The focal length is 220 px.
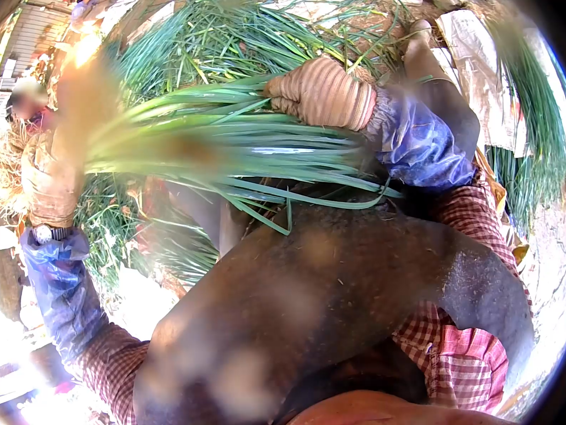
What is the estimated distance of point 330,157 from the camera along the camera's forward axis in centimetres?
32.1

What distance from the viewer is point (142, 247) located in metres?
1.010

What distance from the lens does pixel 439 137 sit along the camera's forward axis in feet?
0.723

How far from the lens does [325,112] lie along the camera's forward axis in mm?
234

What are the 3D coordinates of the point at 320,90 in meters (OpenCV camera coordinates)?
(0.045, -0.135, 0.214)

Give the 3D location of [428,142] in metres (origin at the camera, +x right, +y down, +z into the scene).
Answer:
(0.182, -0.084, 0.215)

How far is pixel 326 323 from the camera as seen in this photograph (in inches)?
6.26

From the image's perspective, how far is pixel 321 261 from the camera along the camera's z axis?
205 millimetres

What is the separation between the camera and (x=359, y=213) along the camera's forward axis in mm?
241

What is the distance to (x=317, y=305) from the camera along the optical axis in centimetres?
17.2

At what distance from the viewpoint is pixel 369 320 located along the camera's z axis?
0.491 feet

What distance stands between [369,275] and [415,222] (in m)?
0.082

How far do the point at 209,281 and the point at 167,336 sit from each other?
0.259 feet

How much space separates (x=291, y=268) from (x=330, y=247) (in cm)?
4.4

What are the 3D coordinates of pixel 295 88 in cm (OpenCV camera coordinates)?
(1.7, -14.1, 21.9)
